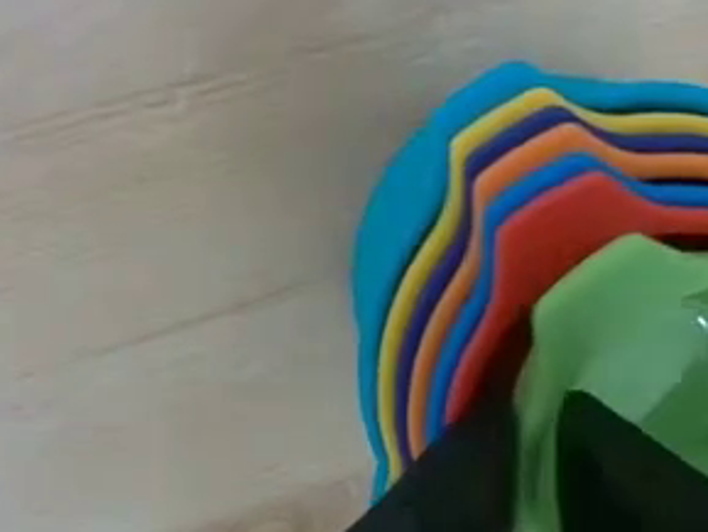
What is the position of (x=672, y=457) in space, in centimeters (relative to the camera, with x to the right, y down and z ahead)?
(3.3, 2.0, 7.9)

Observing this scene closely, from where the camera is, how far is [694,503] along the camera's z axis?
6.8 centimetres

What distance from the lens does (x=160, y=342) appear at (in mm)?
174

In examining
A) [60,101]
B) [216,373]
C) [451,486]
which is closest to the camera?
[451,486]

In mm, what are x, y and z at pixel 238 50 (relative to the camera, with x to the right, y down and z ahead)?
(-21, -41, 156)

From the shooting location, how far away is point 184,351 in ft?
0.578

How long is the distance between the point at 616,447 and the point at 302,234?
3.90 inches

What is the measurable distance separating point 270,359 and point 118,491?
1.82 inches

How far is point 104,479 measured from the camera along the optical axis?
0.184 meters

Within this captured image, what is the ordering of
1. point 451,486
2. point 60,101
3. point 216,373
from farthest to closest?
point 216,373 → point 60,101 → point 451,486

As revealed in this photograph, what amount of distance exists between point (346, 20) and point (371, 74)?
11 millimetres

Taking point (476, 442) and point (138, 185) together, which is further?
point (138, 185)

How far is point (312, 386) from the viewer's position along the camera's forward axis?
0.183 meters

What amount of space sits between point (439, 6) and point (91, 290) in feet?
0.296

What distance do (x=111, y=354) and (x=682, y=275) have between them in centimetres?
11.9

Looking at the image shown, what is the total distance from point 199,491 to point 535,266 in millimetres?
111

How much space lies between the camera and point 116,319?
0.171m

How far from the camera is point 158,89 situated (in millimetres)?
156

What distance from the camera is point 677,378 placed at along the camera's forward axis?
0.420ft

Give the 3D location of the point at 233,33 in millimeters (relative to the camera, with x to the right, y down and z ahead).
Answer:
(-22, -44, 154)

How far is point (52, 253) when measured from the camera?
6.48 inches

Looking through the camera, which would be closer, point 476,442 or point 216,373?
point 476,442

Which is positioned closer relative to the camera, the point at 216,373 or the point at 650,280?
the point at 650,280
